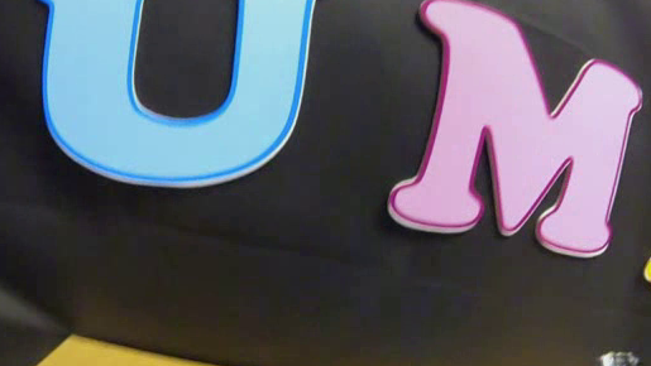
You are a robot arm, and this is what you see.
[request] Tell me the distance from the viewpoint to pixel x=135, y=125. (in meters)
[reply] Pixel x=135, y=125 sits about 0.381 m away.
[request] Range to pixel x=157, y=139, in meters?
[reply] Somewhere near 0.386 m.
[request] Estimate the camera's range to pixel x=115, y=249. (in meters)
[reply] Somewhere near 0.424 m.
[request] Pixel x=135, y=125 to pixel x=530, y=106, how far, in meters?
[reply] Close to 0.423 m.
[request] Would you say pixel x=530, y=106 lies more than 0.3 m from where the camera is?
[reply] yes
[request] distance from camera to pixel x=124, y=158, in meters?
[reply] It's roughly 0.386 m from the lens.
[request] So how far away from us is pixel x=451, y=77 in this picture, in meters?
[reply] About 0.405 m.
